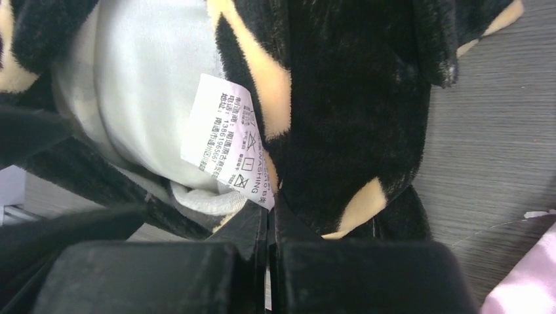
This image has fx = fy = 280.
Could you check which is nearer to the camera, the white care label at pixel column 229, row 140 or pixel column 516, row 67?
The white care label at pixel column 229, row 140

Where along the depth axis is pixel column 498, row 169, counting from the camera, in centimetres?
21.8 centimetres

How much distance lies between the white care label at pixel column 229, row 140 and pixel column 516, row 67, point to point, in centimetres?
22.8 centimetres

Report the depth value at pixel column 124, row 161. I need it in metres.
0.219 metres

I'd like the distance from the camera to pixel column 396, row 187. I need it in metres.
0.197 metres

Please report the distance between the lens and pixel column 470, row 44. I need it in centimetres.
22.4 centimetres

